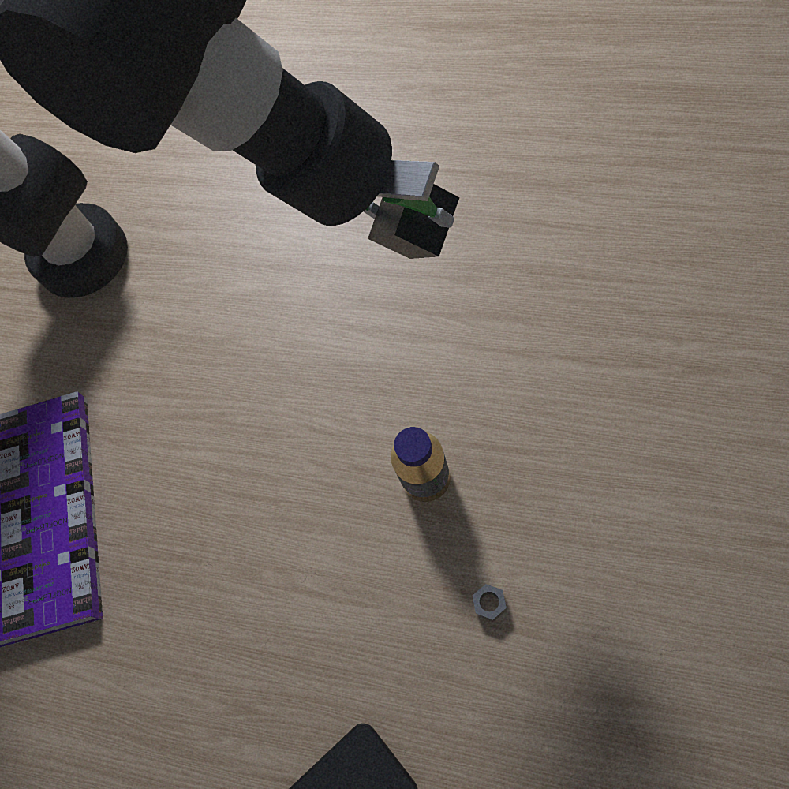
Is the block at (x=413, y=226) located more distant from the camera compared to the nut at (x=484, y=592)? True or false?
False.
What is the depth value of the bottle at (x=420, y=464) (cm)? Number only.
64.3
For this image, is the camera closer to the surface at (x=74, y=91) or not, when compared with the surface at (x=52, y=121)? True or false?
True.
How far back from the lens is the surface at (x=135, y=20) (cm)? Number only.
32.7
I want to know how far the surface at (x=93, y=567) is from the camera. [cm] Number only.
72.8
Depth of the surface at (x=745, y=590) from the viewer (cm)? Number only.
64.1
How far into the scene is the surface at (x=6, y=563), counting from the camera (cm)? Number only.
73.4
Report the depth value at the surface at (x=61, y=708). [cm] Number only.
69.2
